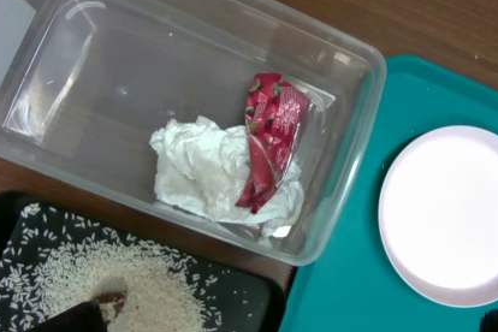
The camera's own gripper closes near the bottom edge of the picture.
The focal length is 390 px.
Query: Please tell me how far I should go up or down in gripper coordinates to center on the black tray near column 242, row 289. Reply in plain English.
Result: Move 18.7 centimeters down.
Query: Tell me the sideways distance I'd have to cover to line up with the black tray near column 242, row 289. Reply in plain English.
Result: Roughly 5.0 centimeters to the left.
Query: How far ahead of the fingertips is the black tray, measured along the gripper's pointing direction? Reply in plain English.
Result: 22.9 centimeters from the fingertips.
